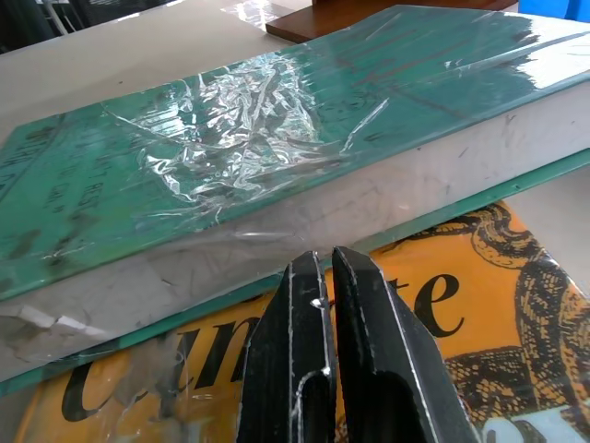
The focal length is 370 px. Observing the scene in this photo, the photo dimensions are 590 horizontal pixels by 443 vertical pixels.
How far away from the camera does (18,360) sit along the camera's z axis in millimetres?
101

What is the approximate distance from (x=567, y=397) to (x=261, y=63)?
197mm

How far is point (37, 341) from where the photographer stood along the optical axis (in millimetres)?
100

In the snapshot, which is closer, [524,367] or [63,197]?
[524,367]

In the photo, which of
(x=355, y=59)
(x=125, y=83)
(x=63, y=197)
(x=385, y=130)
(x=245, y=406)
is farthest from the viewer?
(x=125, y=83)

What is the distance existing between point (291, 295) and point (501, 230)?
0.264ft

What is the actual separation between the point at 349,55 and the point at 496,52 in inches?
2.77

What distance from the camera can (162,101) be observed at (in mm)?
195

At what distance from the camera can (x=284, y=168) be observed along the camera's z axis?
10.5cm

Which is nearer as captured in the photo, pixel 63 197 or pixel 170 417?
pixel 170 417

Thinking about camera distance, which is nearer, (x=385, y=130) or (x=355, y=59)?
(x=385, y=130)

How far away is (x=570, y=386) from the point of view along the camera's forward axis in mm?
83

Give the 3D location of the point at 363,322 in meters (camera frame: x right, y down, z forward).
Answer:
(0.013, 0.019, 0.066)

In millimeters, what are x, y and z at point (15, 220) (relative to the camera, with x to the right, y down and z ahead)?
(-93, 0, 121)

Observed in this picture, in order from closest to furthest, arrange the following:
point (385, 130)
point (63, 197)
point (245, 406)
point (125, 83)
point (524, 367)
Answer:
point (245, 406)
point (524, 367)
point (385, 130)
point (63, 197)
point (125, 83)

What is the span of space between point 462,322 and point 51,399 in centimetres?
12.2

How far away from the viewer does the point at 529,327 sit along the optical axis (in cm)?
9.3

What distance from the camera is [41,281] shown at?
0.091 metres

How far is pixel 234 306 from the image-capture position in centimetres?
11.5

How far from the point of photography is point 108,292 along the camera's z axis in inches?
3.81

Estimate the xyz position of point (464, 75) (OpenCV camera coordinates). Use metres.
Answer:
(0.060, -0.050, 0.124)

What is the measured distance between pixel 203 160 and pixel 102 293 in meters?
0.054

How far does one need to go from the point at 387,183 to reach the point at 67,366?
0.109 metres
